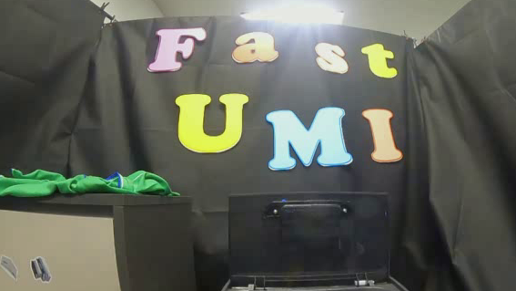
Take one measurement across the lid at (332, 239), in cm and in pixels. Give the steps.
Real size ≈ 34.9 cm
Endpoints: (229, 239), (389, 239)
Size in pixels = 389 - 229 = 160 px
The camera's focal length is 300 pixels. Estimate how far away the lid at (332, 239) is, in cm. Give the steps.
Depth = focal length * real size / size in pixels = 300 * 34.9 / 160 = 65.4 cm
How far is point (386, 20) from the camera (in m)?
2.68
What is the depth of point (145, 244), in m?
0.34
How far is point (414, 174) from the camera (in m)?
1.28
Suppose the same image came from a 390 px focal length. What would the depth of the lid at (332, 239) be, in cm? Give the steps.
Depth = focal length * real size / size in pixels = 390 * 34.9 / 160 = 85.1 cm
